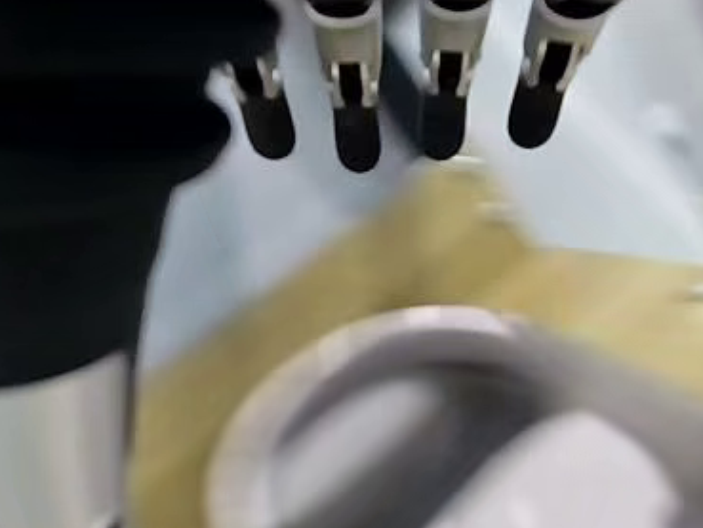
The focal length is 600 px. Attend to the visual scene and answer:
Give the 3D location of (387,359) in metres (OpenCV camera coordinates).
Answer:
(0.012, 0.032, 0.200)

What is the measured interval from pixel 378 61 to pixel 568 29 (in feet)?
0.16

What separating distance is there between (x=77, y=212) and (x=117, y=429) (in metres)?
0.03

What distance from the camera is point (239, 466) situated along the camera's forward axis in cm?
18.3

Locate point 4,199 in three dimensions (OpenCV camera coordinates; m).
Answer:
(-0.028, -0.005, 0.052)

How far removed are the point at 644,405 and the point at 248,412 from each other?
0.399 ft

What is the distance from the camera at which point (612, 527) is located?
0.427 feet

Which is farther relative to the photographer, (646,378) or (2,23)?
(646,378)

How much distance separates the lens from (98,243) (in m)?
0.06

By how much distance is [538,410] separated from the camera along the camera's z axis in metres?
0.17

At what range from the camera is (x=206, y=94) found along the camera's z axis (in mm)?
61

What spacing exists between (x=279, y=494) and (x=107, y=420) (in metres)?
0.13

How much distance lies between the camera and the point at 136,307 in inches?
2.64

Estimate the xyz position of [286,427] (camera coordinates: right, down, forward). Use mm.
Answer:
(-20, 52, 196)

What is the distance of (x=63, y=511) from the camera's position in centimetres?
7.3

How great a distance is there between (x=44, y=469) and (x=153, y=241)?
0.091 ft

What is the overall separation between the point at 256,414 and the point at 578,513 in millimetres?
105

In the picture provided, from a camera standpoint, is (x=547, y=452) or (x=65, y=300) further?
(x=547, y=452)

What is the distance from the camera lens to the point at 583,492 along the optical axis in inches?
5.53

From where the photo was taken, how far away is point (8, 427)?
0.07 m

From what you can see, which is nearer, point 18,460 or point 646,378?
point 18,460

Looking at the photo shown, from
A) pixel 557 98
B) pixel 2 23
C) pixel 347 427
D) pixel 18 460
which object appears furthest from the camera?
pixel 347 427

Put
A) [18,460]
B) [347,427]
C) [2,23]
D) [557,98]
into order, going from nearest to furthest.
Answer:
[2,23] < [18,460] < [557,98] < [347,427]
